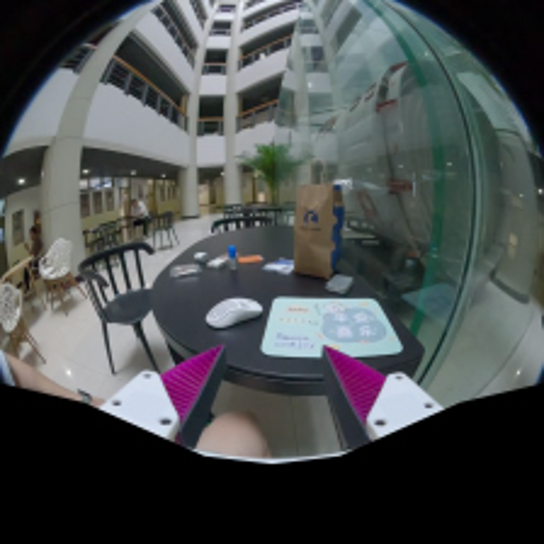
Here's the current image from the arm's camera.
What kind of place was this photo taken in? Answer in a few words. A multi-storey indoor atrium
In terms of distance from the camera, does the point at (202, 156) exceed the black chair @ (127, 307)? Yep
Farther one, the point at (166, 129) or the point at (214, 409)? The point at (166, 129)
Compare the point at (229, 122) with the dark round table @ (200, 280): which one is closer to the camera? The dark round table @ (200, 280)
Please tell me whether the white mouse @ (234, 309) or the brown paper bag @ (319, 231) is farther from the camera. The brown paper bag
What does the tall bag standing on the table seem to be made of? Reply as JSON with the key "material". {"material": "paper"}
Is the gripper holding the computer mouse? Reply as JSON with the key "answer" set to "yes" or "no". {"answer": "no"}
